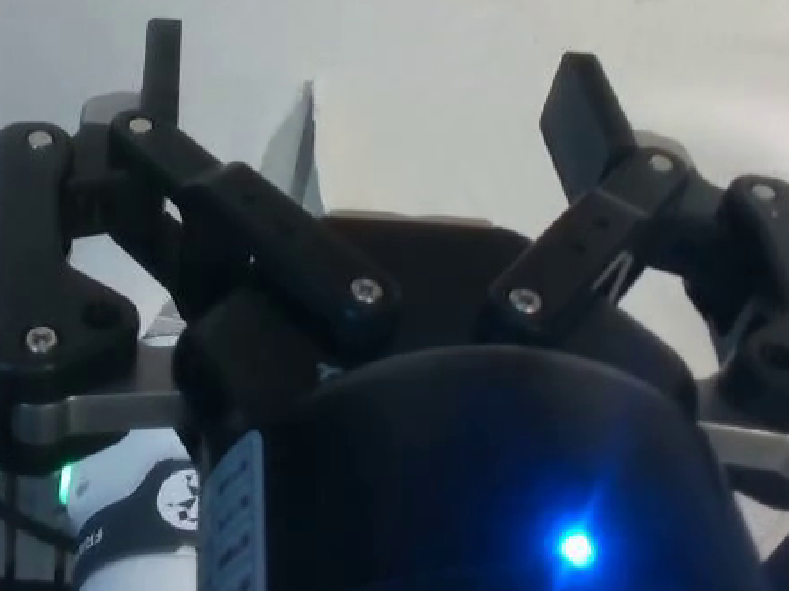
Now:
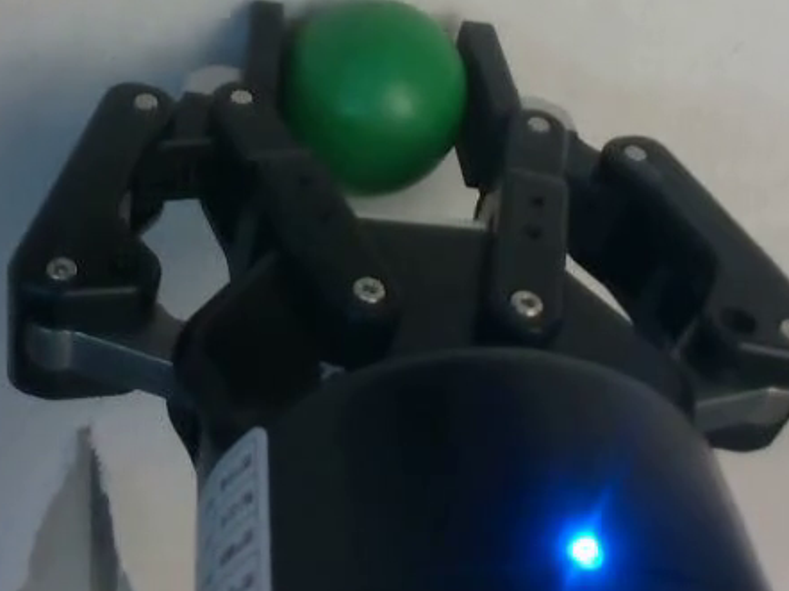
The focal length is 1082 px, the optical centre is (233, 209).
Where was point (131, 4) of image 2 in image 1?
out of view
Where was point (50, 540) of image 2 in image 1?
[274, 151]
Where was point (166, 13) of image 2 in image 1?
out of view
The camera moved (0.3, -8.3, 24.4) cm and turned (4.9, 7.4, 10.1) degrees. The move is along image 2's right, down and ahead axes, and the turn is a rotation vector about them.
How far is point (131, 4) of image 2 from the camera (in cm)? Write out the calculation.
In image 1: out of view, so can't triangulate
Depth ≈ 24.1 cm
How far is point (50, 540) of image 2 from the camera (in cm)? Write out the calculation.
In image 1: (274, 151)
Lens distortion: small
Corrected for the turn = (274, 151) rotated by (-4.9, -7.4, -10.1) degrees = (132, 249)
Parallax in y = 249 − 540 = -291 px
Pixels from centre = 249 − 209 = 40 px
Depth = (focal length × move down − pixels from centre × move ahead) ÷ parallax = (1082 × (-8.3) − 40 × 24.4) ÷ (-291) = (-8980.6 − 976) ÷ (-291) = -9956.6 ÷ (-291) = 34.2 cm
